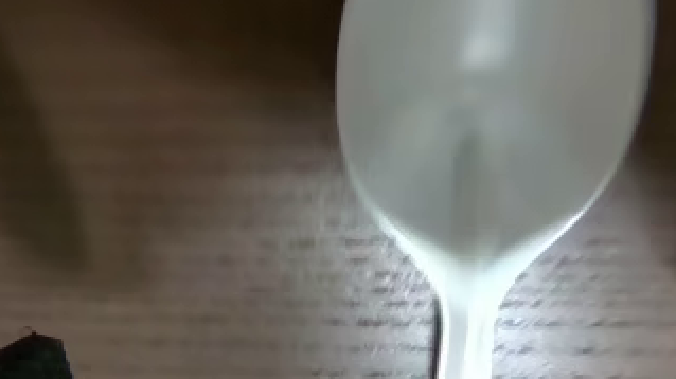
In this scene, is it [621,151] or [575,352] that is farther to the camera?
[575,352]

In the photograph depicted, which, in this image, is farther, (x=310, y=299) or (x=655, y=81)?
(x=310, y=299)

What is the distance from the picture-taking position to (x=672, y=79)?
9.0 centimetres

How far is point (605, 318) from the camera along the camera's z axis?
0.11 metres

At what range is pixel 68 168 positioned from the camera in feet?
0.34

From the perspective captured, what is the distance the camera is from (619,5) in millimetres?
76

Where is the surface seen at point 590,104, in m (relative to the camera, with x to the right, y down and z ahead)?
(0.031, -0.010, 0.083)

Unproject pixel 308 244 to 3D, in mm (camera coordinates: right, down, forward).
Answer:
(-4, 8, 106)

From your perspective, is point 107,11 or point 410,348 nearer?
point 107,11

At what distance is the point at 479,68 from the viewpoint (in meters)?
0.08

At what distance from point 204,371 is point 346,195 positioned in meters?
0.04

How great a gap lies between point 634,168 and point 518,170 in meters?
0.02

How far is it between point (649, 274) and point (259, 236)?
0.06 m

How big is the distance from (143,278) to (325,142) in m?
0.04

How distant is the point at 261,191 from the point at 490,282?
0.04 metres

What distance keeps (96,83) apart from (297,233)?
3.6 centimetres

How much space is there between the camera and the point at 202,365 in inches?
4.68

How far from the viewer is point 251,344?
116mm

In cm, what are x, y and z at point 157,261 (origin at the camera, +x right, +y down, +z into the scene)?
(-2.8, 1.1, 11.0)

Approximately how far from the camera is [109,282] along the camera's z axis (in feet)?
0.37

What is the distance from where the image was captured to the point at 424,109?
0.277 feet
